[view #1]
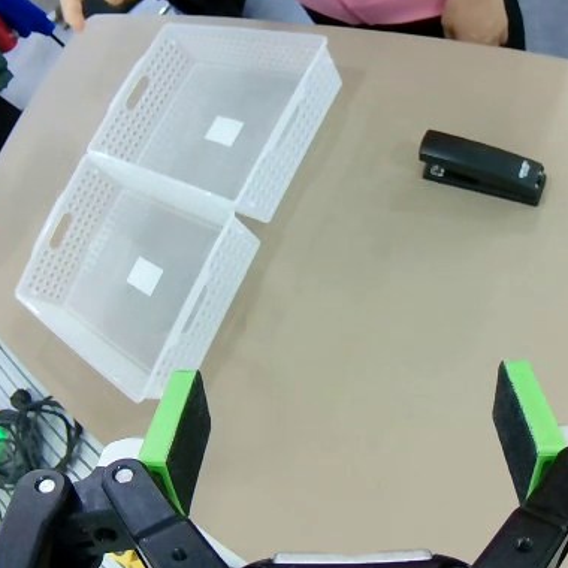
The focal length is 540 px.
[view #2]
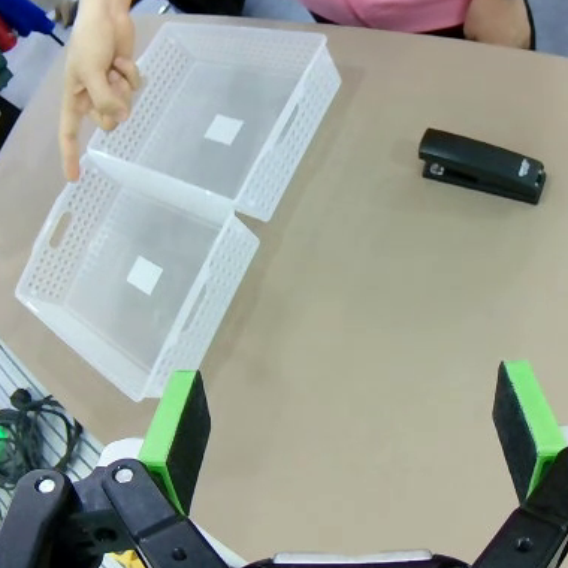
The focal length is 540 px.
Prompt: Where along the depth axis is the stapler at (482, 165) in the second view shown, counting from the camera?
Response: about 46.7 cm

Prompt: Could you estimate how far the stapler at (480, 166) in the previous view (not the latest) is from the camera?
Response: about 46.8 cm

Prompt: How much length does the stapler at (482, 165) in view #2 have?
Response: about 11.6 cm

